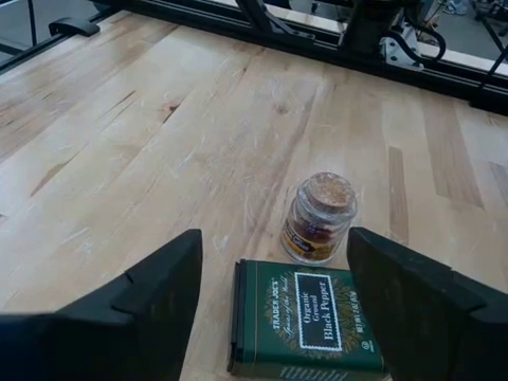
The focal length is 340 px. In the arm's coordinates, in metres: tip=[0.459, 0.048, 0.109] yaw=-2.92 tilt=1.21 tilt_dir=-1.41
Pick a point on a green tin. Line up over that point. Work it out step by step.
Green tin: at (302, 338)
Going straight down, the gripper lands at: (240, 355)
Offset right in the picture ≈ 0.031 m
Offset up in the picture ≈ 0.009 m
Picture right, in the arm's axes = (cos(yaw), sin(yaw)) = (cos(-2.92), sin(-2.92)) = (-0.976, -0.220)
Picture up, in the arm's axes = (-sin(yaw), cos(yaw)) = (0.220, -0.976)
Move = offset right × picture right + offset up × picture up = 0.031 × (-0.976, -0.220) + 0.009 × (0.220, -0.976) = (-0.028, -0.016) m
Target = tip + move = (0.459, 0.048) + (-0.028, -0.016) = (0.431, 0.032) m
Length of the move = √((-0.028)² + (-0.016)²) = 0.032 m
Lined up before moving (within 0.02 m)? 0.032 ≥ 0.02, so no
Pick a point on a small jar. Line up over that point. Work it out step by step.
Small jar: at (323, 211)
Going straight down, the gripper lands at: (240, 355)
Offset right in the picture ≈ 0.046 m
Offset up in the picture ≈ 0.078 m
Picture right, in the arm's axes = (cos(yaw), sin(yaw)) = (cos(-2.92), sin(-2.92)) = (-0.976, -0.220)
Picture up, in the arm's axes = (-sin(yaw), cos(yaw)) = (0.220, -0.976)
Move = offset right × picture right + offset up × picture up = 0.046 × (-0.976, -0.220) + 0.078 × (0.220, -0.976) = (-0.028, -0.086) m
Target = tip + move = (0.459, 0.048) + (-0.028, -0.086) = (0.431, -0.038) m
Length of the move = √((-0.028)² + (-0.086)²) = 0.090 m
Lined up before moving (within 0.02 m)? 0.090 ≥ 0.02, so no
